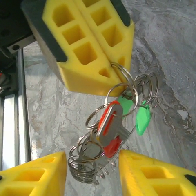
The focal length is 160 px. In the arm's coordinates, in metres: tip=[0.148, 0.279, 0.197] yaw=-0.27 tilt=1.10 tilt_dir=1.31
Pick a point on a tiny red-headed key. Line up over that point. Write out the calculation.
Tiny red-headed key: pixel (108, 124)
Spot straight below the gripper: (96, 195)
Error right in the image ≈ 0.008 m
Error up in the image ≈ 0.013 m
Image right, in the arm's axes = (cos(yaw), sin(yaw)) = (cos(-0.27), sin(-0.27)) = (0.964, -0.267)
Image up, in the arm's axes = (-sin(yaw), cos(yaw)) = (0.267, 0.964)
Move = error right * image right + error up * image up = 0.008 * (0.964, -0.267) + 0.013 * (0.267, 0.964) = (0.011, 0.010) m
Target = tip + move = (0.148, 0.279) + (0.011, 0.010) = (0.159, 0.289) m
Length of the move = sqrt(0.011^2 + 0.010^2) = 0.015 m
Lined up to begin with (within 0.02 m)? 0.015 < 0.02, so yes
